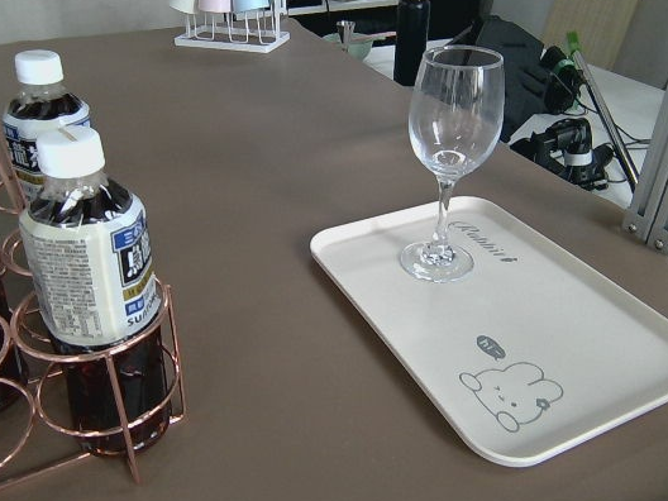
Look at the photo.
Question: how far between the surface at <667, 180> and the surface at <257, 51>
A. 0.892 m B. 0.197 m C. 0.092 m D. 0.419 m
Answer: A

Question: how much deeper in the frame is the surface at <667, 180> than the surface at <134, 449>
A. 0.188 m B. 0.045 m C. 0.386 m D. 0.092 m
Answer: A

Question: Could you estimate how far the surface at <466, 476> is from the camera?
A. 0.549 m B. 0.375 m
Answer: B

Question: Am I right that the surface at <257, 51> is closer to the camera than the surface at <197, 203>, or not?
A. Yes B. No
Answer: B

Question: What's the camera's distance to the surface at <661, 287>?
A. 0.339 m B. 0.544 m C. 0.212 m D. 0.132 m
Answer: B

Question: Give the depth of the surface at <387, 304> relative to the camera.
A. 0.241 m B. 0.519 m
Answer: B

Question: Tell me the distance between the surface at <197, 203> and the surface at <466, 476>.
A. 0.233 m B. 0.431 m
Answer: B

